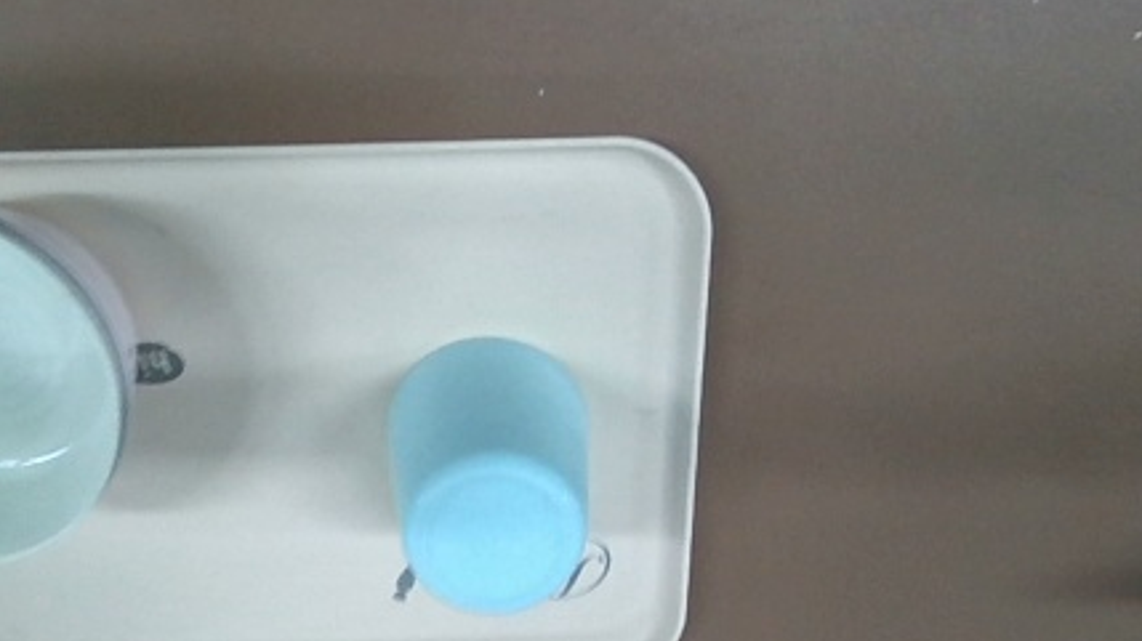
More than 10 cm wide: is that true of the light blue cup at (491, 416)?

No

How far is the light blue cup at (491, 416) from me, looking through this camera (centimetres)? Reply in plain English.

Its depth is about 32.5 cm.

